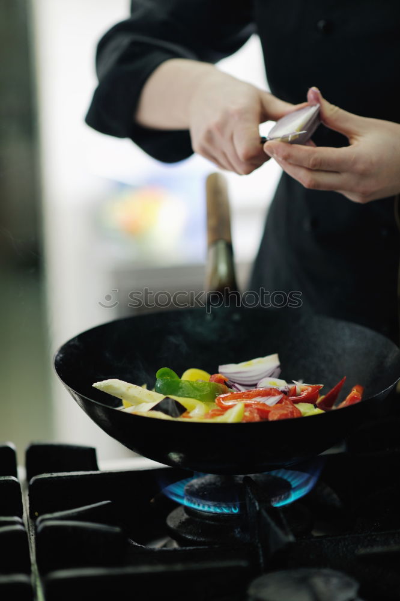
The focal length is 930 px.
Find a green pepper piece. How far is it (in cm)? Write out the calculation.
Position in the image: (190, 389)
Edges: (155, 384), (228, 391)
Size in pixels = √((228 - 155)² + (391 - 384)²) = 73 px
True size ≈ 6.7 cm
Depth = focal length · true size / size in pixels = 930 · 6.7 / 73 = 85.4 cm
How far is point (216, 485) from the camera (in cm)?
86.4
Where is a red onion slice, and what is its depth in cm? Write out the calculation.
Position in the image: (251, 370)
Edges: (219, 372), (278, 365)
Size in pixels = √((278 - 219)² + (372 - 365)²) = 59 px
True size ≈ 5.9 cm
Depth = focal length · true size / size in pixels = 930 · 5.9 / 59 = 93.0 cm
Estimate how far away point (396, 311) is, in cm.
112.3
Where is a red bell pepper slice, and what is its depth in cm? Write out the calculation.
Position in the image: (245, 397)
Edges: (215, 401), (281, 392)
Size in pixels = √((281 - 215)² + (401 - 392)²) = 67 px
True size ≈ 6.1 cm
Depth = focal length · true size / size in pixels = 930 · 6.1 / 67 = 84.7 cm
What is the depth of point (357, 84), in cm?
105.4
